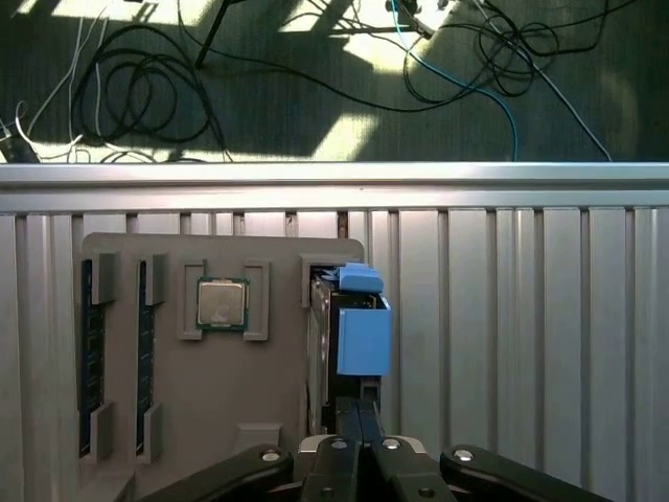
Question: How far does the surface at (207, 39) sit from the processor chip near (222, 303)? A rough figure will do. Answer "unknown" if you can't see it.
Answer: About 1011 mm.

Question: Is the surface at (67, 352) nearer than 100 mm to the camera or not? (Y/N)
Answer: N.

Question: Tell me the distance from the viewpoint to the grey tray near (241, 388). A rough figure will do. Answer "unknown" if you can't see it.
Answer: About 309 mm.

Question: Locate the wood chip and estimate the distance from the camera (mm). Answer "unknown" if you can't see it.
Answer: unknown

